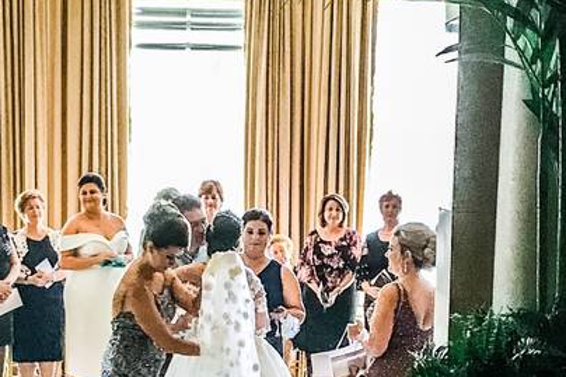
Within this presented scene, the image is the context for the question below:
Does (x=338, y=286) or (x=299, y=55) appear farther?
(x=299, y=55)

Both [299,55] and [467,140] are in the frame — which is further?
[299,55]

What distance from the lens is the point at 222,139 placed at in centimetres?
1068

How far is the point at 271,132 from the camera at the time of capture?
34.3 ft

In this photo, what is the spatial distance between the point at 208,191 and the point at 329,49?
2057 mm

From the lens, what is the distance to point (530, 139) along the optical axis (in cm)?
395

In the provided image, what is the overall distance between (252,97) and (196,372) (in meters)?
4.72

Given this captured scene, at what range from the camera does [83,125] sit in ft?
33.3

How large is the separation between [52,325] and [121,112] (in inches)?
83.5

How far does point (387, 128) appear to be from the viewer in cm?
1086

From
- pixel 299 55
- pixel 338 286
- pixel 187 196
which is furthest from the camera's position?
pixel 299 55

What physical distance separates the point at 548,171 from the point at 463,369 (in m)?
0.66

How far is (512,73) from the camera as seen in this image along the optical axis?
4058 millimetres

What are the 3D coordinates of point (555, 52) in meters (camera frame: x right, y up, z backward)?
(0.80, 0.40, -3.87)

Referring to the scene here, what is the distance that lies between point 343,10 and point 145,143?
1.97 meters

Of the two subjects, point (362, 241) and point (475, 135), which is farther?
point (362, 241)

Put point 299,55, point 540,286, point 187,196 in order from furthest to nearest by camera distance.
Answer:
point 299,55 > point 187,196 > point 540,286

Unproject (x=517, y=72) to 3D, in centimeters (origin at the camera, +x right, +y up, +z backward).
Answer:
(72, 36, -402)

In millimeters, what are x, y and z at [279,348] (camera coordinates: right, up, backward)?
(-23, -1068, -8402)

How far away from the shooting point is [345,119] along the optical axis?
415 inches

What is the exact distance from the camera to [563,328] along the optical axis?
366 centimetres

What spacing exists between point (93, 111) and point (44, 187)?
0.73 meters

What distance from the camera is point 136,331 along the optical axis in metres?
5.87
